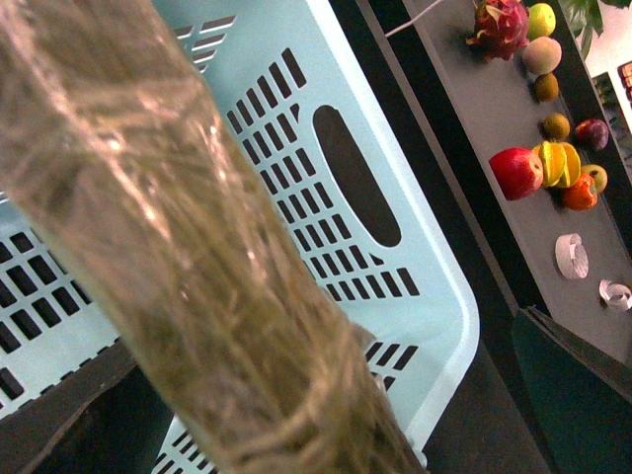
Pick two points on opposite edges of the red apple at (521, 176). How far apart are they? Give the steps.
True size ≈ 8.9 cm
Edge pixels: (508, 149), (530, 194)
Size in pixels = √((530 − 508)² + (194 − 149)²) = 50 px
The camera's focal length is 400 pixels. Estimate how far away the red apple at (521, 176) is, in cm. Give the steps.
Distance from the camera = focal length × true size ÷ size in pixels = 400 × 8.9 ÷ 50 = 71.2 cm
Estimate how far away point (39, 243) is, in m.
0.287
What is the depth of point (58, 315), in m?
0.288
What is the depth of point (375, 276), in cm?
30.3
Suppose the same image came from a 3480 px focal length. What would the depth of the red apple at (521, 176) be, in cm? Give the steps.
Distance from the camera = focal length × true size ÷ size in pixels = 3480 × 8.9 ÷ 50 = 619.4 cm
